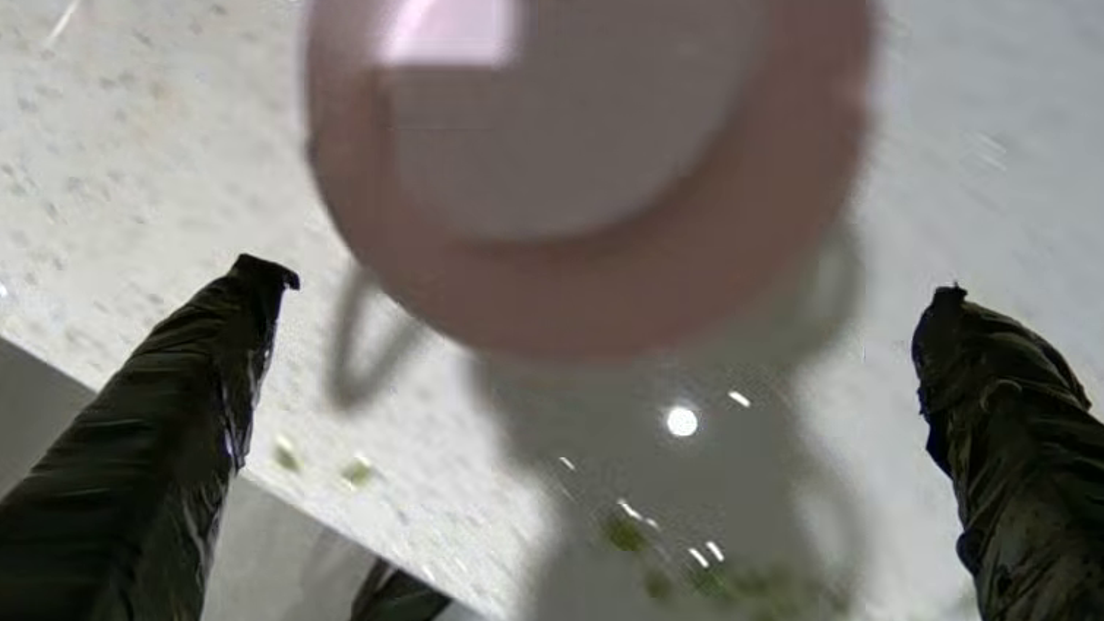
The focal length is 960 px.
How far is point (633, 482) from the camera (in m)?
0.276
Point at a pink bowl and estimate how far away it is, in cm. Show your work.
Position in the image: (591, 5)
Edges: (309, 104), (863, 104)
Size in pixels = 863 - 309 = 554 px
Real size: about 13.9 cm
Distance from the camera = focal length * real size / size in pixels = 960 * 13.9 / 554 = 24.1 cm
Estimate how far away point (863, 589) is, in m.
0.296
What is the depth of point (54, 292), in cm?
24.0
